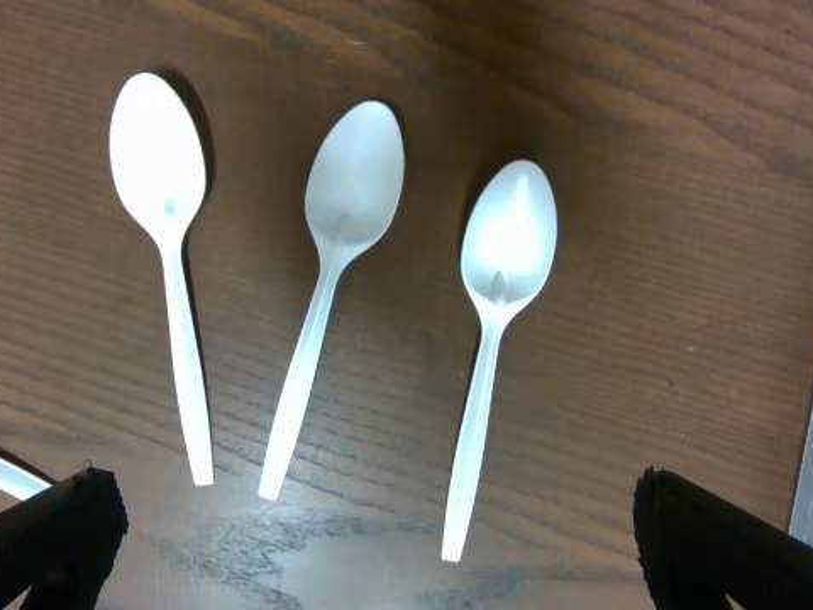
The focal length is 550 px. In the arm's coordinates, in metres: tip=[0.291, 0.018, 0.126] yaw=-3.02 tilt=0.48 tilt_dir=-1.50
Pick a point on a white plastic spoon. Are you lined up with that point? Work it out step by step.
White plastic spoon: at (158, 161)
Going straight down, the gripper lands at: (360, 392)
Error right in the image ≈ -0.083 m
Error up in the image ≈ 0.094 m
Image right, in the arm's axes = (cos(yaw), sin(yaw)) = (cos(-3.02), sin(-3.02)) = (-0.993, -0.121)
Image up, in the arm's axes = (-sin(yaw), cos(yaw)) = (0.121, -0.993)
Move = error right × image right + error up × image up = -0.083 × (-0.993, -0.121) + 0.094 × (0.121, -0.993) = (0.094, -0.083) m
New position = tip + move = (0.291, 0.018) + (0.094, -0.083) = (0.385, -0.065) m
Length of the move = √(0.094² + (-0.083)²) = 0.125 m
Lined up (within 0.02 m)? 0.125 ≥ 0.02, so no
